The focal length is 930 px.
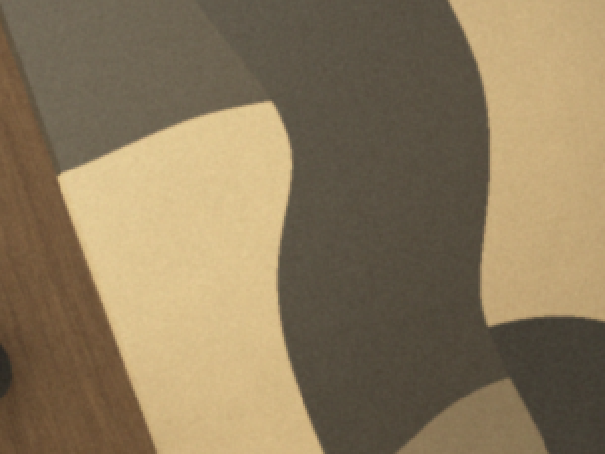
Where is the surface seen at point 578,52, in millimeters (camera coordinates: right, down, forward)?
(49, -31, 164)

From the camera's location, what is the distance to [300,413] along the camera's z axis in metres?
0.180

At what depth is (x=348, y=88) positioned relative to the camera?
0.557 feet

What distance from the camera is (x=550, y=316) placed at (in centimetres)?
17.2

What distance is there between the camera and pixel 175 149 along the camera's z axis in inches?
6.89

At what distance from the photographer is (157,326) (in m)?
0.181

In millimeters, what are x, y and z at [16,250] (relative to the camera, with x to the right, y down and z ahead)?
(-294, 26, 996)

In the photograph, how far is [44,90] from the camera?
176mm

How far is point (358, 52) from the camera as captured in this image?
169 millimetres

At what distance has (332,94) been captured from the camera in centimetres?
17.0

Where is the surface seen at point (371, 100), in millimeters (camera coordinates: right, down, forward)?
(13, -23, 170)

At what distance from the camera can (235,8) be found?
0.170 m
